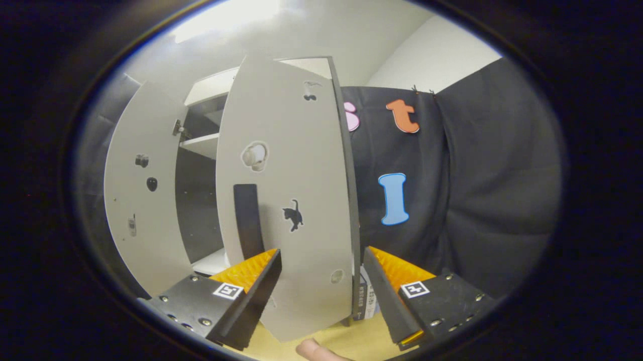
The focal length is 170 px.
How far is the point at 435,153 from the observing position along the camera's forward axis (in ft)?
2.786

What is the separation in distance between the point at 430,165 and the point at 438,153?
0.121 metres

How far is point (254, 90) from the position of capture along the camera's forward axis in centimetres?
24.7

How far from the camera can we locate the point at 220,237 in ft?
1.965

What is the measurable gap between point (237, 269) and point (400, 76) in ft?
6.614

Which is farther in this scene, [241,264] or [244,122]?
[244,122]

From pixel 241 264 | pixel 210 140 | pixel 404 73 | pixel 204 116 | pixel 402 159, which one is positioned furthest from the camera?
pixel 404 73

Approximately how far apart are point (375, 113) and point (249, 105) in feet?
2.847

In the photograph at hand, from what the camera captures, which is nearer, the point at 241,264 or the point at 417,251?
the point at 241,264

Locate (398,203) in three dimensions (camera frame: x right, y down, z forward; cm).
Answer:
(44.4, 12.6, 85.9)

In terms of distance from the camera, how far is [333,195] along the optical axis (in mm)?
347

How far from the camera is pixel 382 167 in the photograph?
2.861ft

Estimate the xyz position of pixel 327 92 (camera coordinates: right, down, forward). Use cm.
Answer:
(1.5, -28.3, 37.2)

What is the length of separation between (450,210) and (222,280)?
3.977ft

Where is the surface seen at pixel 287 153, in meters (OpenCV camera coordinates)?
(-0.065, -0.064, 0.289)

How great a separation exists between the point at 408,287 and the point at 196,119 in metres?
0.731

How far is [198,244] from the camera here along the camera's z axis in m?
0.424

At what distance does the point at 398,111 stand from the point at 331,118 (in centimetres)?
78.8

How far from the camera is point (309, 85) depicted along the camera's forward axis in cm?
33.5

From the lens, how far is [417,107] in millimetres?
883

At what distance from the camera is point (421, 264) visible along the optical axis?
0.879 m

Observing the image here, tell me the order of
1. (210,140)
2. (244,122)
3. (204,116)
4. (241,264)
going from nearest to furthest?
(241,264)
(244,122)
(210,140)
(204,116)

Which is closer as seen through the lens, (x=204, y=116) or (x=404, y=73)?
(x=204, y=116)
